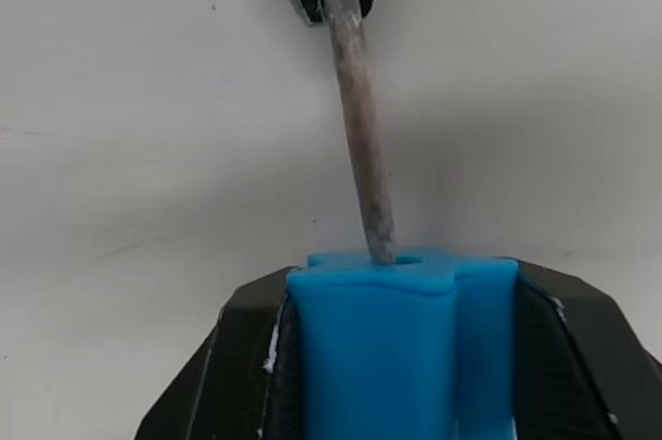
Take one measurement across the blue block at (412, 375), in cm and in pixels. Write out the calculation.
Actual size ≈ 2.9 cm
Opposite edges: (304, 372), (510, 378)
Apparent size = √((510 − 304)² + (378 − 372)²) = 206 px
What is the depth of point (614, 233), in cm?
10.5
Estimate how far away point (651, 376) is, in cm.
6.4
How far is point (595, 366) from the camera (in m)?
0.064
